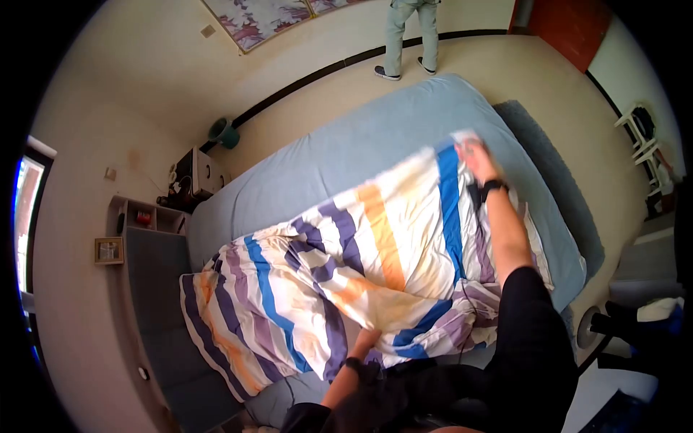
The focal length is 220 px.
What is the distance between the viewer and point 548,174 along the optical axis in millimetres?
1270

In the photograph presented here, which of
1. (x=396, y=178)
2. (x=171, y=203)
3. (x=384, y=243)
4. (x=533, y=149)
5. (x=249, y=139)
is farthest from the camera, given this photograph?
(x=249, y=139)

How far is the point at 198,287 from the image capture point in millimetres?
956

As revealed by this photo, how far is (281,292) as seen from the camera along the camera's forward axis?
0.846 meters

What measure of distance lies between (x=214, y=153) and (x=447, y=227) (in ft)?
6.426

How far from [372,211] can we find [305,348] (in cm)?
59.7

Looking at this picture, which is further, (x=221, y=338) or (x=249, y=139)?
(x=249, y=139)

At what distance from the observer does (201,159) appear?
4.191ft

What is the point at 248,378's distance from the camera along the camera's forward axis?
0.800m

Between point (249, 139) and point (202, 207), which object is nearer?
point (202, 207)

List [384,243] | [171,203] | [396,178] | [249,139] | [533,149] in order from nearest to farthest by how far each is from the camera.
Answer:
[396,178], [384,243], [171,203], [533,149], [249,139]

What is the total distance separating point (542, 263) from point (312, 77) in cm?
216.2

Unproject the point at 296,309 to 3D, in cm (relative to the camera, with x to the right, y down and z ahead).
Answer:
(-22.1, 29.8, 80.1)

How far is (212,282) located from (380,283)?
0.869m

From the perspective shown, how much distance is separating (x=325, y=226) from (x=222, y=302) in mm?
647

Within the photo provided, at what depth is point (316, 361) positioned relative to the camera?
71.8 centimetres

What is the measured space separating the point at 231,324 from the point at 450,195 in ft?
3.582

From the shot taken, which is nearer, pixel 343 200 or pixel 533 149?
pixel 343 200

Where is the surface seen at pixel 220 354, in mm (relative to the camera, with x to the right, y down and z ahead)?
(-680, 626, 853)

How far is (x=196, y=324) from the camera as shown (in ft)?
2.861

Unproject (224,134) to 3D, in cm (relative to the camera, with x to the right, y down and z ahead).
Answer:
(-109.7, -82.8, 152.7)

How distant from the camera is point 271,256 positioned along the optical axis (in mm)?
939

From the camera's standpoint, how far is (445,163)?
0.629 meters
